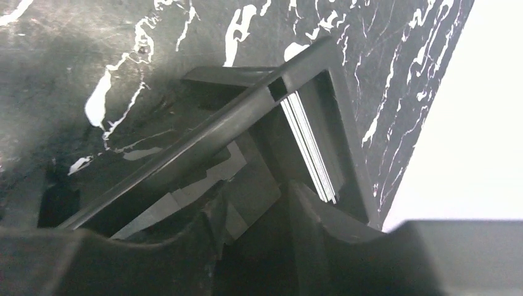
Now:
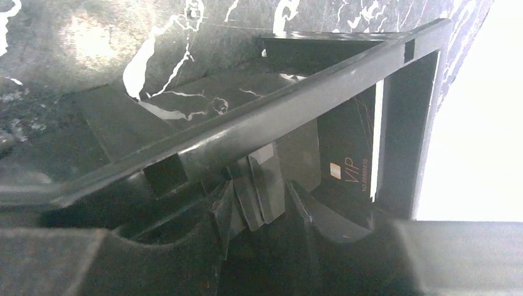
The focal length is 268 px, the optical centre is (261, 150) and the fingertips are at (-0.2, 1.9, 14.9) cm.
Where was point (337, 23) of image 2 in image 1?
[294, 37]
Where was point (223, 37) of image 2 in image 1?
[176, 65]
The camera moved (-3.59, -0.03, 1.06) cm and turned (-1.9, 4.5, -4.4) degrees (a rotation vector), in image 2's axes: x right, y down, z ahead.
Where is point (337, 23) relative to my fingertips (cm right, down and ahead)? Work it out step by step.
Same point in image 1: (294, 37)
Lens distortion: small
Corrected for the turn = (294, 37) rotated by (1.9, -4.5, 4.4) degrees = (282, 29)
Disparity in x = 282 - 337 = -55 px
Pixels from centre = 282 - 261 = 21 px
Depth = (focal length * move right - pixels from centre * move ahead) / disparity = (268 * (-3.59) - 21 * 1.06) / (-55) = (-962.12 - 22.26) / (-55) = -984.38 / (-55) = 17.9 cm
Right of the camera = (x - centre x) * depth / focal length = (337 - 261) * 17.9 / 268 = 5.1 cm
Down from the camera = (y - centre y) * depth / focal length = (23 - 150) * 17.9 / 268 = -8.5 cm
From the fingertips = (right, down, depth) - fingertips = (5.1, -8.5, 17.9) - (-0.2, 1.9, 14.9) = (5.3, -10.4, 3.0) cm
Between the fingers? no
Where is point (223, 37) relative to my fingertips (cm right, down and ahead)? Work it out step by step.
Same point in image 1: (176, 65)
Lens distortion: small
Corrected for the turn = (176, 65) rotated by (1.9, -4.5, 4.4) degrees = (159, 45)
Disparity in x = 159 - 223 = -64 px
Pixels from centre = 159 - 261 = -102 px
Depth = (focal length * move right - pixels from centre * move ahead) / disparity = (268 * (-3.59) - (-102) * 1.06) / (-64) = (-962.12 - (-108.12)) / (-64) = -854 / (-64) = 13.3 cm
Right of the camera = (x - centre x) * depth / focal length = (223 - 261) * 13.3 / 268 = -1.9 cm
Down from the camera = (y - centre y) * depth / focal length = (37 - 150) * 13.3 / 268 = -5.6 cm
From the fingertips = (right, down, depth) - fingertips = (-1.9, -5.6, 13.3) - (-0.2, 1.9, 14.9) = (-1.7, -7.5, -1.6) cm
Between the fingers? no
